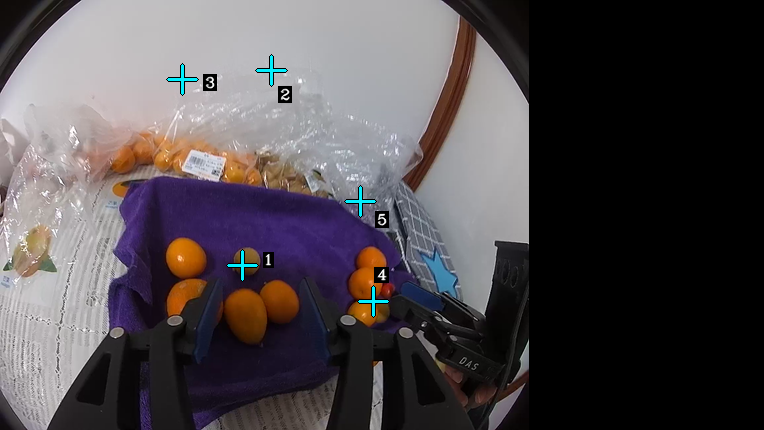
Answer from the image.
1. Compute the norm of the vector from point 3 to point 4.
~43.3cm
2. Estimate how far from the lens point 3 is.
Close to 26.1cm.
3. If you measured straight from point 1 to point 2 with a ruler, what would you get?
34.5cm or so.
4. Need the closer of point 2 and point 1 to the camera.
Point 1 is the nearer one.
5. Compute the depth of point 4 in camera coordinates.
Depth: 19.5cm.
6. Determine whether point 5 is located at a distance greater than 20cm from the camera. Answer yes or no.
Yes.
